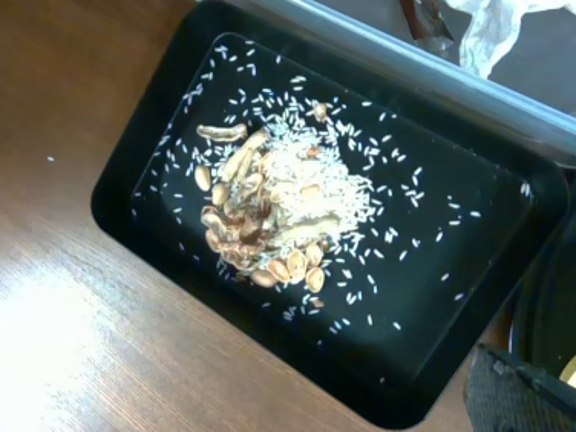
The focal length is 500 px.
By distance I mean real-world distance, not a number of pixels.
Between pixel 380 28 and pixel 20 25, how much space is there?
0.32 meters

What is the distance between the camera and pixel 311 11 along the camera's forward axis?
0.27 m

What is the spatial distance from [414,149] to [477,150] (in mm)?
39

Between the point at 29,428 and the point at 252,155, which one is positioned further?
the point at 29,428

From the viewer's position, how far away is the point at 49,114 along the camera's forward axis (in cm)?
41.7

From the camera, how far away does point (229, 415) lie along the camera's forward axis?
38.2cm

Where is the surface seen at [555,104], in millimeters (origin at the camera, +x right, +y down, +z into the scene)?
(166, -70, 329)

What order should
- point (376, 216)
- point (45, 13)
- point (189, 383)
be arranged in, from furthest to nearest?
point (45, 13), point (189, 383), point (376, 216)

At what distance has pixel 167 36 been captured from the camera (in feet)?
1.28

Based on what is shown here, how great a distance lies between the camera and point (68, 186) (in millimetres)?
414

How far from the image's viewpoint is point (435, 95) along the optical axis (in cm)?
32.7

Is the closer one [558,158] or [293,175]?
[558,158]

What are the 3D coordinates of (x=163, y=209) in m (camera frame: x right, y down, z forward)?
(-0.100, -0.006, 0.389)

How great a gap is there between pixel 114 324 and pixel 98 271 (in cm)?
4.5

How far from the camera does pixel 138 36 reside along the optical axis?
0.40 metres

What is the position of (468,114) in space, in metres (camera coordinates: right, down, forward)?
(0.111, -0.064, 0.323)

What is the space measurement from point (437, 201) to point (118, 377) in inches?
11.22

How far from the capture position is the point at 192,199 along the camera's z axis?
0.38 meters

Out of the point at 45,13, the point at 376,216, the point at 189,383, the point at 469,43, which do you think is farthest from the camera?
the point at 45,13

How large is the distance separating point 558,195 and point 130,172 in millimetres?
293

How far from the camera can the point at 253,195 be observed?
0.37m

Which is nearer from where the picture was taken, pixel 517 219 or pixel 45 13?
pixel 517 219

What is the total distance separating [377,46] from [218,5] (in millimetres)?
146
